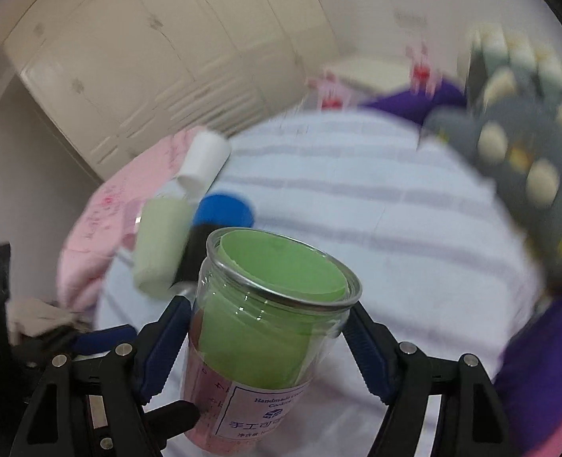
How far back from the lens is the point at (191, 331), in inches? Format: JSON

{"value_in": 4}

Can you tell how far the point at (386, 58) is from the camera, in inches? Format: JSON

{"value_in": 47}

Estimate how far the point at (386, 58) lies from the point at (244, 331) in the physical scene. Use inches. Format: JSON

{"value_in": 69}

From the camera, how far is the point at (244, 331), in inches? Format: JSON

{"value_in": 3}

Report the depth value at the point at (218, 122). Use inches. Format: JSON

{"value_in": 72}

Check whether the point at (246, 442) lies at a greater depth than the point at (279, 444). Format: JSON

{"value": false}

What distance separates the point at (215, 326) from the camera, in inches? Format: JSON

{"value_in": 3}

